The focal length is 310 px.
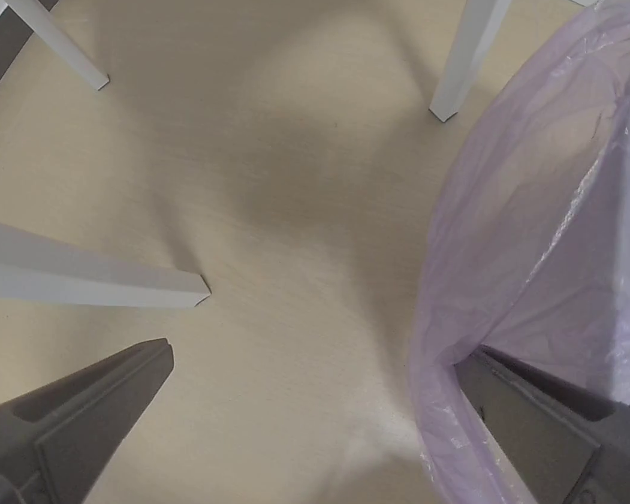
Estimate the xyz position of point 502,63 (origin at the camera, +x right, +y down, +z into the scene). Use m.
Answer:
(0.245, -0.232, 0.314)

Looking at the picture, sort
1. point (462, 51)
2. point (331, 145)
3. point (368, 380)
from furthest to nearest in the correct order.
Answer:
1. point (331, 145)
2. point (368, 380)
3. point (462, 51)

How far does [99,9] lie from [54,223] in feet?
1.48

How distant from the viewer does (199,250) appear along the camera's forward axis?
1.044 ft

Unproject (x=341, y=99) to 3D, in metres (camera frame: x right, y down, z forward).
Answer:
(0.032, -0.175, 0.328)

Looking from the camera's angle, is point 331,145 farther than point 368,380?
Yes

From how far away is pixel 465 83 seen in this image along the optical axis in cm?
24.1

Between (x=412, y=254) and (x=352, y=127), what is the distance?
15.1cm

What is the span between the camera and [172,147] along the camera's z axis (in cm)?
34.1

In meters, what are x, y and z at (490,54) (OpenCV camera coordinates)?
(0.233, -0.247, 0.317)

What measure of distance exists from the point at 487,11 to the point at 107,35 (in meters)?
0.59

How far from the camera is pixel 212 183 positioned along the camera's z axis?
328 mm

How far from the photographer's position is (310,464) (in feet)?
0.90

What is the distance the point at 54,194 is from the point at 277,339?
375 mm

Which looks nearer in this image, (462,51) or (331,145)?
(462,51)

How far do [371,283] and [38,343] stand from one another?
434mm

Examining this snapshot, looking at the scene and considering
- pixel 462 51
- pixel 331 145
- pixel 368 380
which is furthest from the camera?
pixel 331 145

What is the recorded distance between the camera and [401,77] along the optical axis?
32.4cm

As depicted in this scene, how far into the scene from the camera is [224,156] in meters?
0.33

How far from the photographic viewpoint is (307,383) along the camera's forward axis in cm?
28.8

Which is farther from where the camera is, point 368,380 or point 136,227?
point 136,227

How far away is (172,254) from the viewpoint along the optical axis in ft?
1.05

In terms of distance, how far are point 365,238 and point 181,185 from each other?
213 mm
